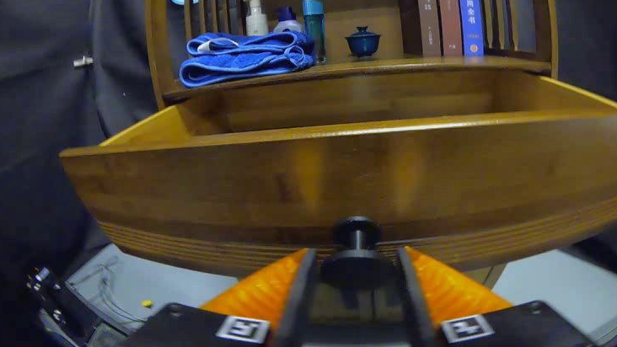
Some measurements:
How much larger is the depth of point (458, 15) than that of the counter seen at (404, 66) in m? Number only. -> 0.086
How much larger is the depth of point (576, 50) than that of point (442, 138) in m? Number only. -> 0.353
How much larger is the depth of point (263, 83) than that of point (477, 68) in m? Number only. -> 0.066
How much larger is the depth of point (334, 24) than that of point (259, 296) in m? Number only. -> 0.449
Estimate the distance that separates point (259, 296) and the counter seen at (404, 66). Answer in m. Number only. -> 0.284
Tell me the distance between point (442, 138) and point (458, 15). Answer in m. Number only. -> 0.425
